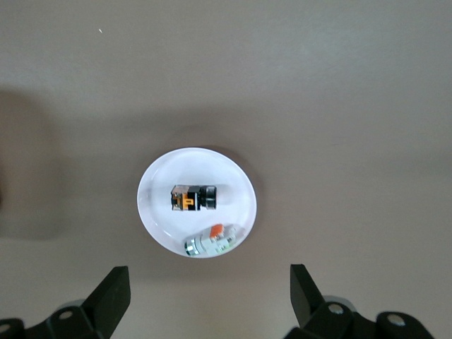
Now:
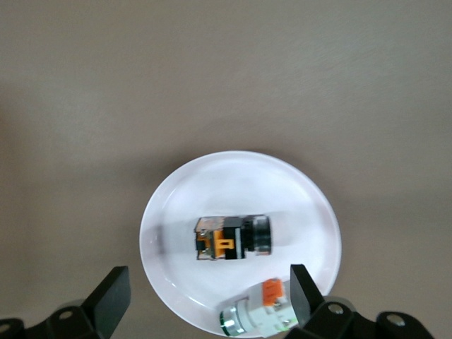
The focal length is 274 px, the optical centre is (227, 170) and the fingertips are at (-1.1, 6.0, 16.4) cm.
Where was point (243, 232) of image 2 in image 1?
[199, 195]
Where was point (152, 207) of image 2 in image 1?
[145, 178]
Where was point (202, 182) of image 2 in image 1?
[177, 164]
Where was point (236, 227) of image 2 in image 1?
[195, 192]
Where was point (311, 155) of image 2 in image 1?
[245, 152]
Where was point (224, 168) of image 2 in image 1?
[191, 156]
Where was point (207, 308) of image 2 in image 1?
[177, 240]
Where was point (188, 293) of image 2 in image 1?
[166, 230]
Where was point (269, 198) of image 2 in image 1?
[218, 176]
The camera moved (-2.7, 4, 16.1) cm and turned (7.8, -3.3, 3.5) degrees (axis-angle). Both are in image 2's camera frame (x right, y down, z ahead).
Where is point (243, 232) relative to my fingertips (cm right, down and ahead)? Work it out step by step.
Same point in image 1: (199, 195)
Lens distortion: small
Without the rotation = (199, 195) rotated by (-7.8, 3.3, -3.5) degrees = (217, 234)
Shift in x = 217 − 243 = -26 px
Pixels from centre = 217 − 227 = -10 px
Depth = (focal length × move right − pixels from centre × move ahead) / shift = (274 × (-2.7) − (-10) × 16.1) / (-26) = (-739.8 − (-161)) / (-26) = -578.8 / (-26) = 22.3 cm
Right of the camera = (x − centre x) × depth / focal length = (243 − 227) × 22.3 / 274 = 1.3 cm
Down from the camera = (y − centre y) × depth / focal length = (232 − 170) × 22.3 / 274 = 5.0 cm
Offset = (right, down, depth) − fingertips = (1.3, 5.0, 22.3) − (-1.1, 6.0, 16.4) = (2.4, -1.0, 5.9) cm
Between the fingers? no
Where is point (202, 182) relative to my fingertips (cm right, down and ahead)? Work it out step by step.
Same point in image 1: (177, 164)
Lens distortion: small
Without the rotation = (177, 164) rotated by (-7.8, 3.3, -3.5) degrees = (194, 204)
Shift in y = 204 − 182 = 22 px
Pixels from centre = 204 − 170 = 34 px
Depth = (focal length × move down − pixels from centre × move ahead) / shift = (274 × 4 − 34 × 16.1) / 22 = (1096 − 547.4) / 22 = 548.6 / 22 = 24.9 cm
Right of the camera = (x − centre x) × depth / focal length = (202 − 227) × 24.9 / 274 = -2.3 cm
Down from the camera = (y − centre y) × depth / focal length = (182 − 170) × 24.9 / 274 = 1.1 cm
Offset = (right, down, depth) − fingertips = (-2.3, 1.1, 24.9) − (-1.1, 6.0, 16.4) = (-1.2, -4.9, 8.5) cm
Between the fingers? no
